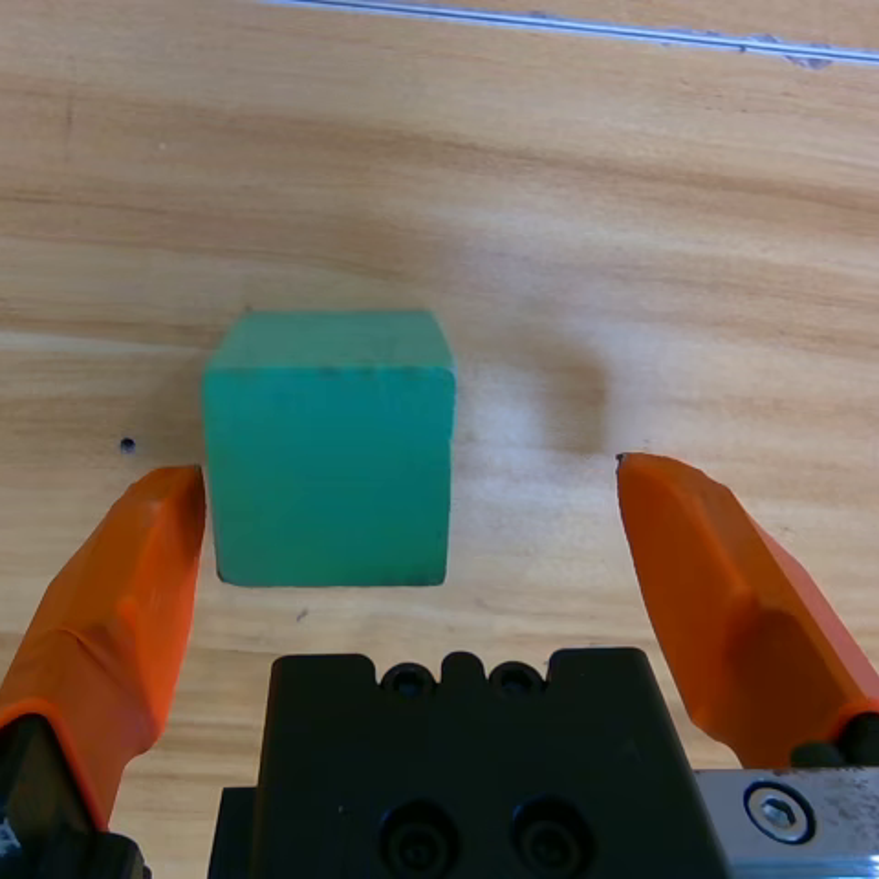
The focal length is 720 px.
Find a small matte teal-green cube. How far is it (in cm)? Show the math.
Pixel: (326, 403)
Opposite edges: (207, 448), (451, 448)
Span in the image = 451 - 207 = 244 px
Real span: about 3.9 cm
Depth = focal length * real span / span in the image = 720 * 3.9 / 244 = 11.5 cm
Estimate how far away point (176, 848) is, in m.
0.210
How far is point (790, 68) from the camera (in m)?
0.131
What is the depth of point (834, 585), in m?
0.176
